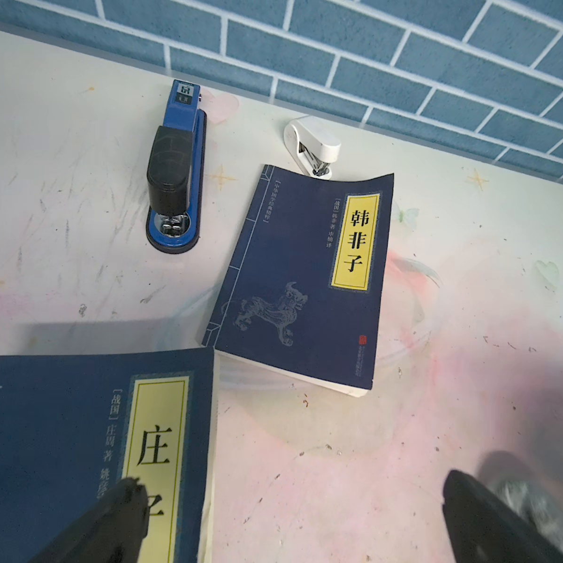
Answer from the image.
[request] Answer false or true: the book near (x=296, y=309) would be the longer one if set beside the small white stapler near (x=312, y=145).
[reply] True.
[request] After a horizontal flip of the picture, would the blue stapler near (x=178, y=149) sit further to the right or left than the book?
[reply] Right.
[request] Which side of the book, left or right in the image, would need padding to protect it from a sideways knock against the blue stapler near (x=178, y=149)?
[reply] Left.
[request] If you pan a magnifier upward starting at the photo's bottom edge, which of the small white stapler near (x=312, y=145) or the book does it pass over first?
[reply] The book.
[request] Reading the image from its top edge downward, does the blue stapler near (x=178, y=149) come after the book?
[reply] No.
